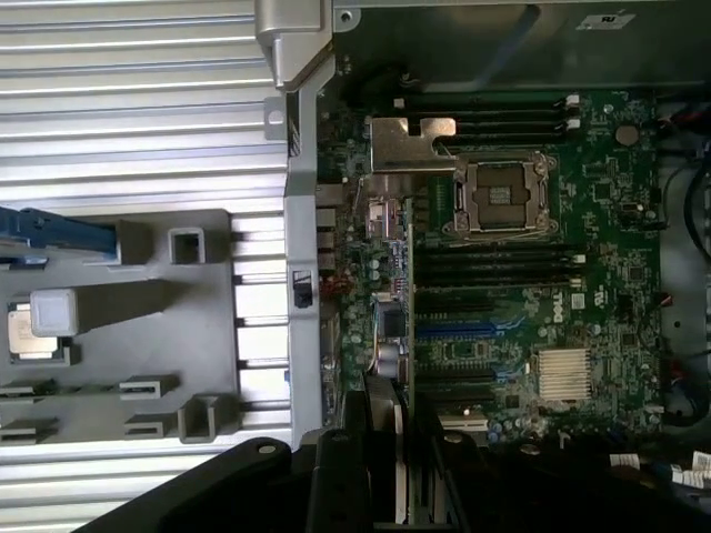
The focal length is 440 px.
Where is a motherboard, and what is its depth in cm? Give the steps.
Location: (490, 261)
Edges: (487, 94), (497, 442)
Size in the image = sqrt((497 - 487)^2 + (442 - 94)^2) = 348 px
Physical size ≈ 30.3 cm
Distance = focal length * physical size / size in the image = 440 * 30.3 / 348 = 38.3 cm
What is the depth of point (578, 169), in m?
0.381
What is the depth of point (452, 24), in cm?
26.9
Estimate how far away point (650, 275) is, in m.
0.385
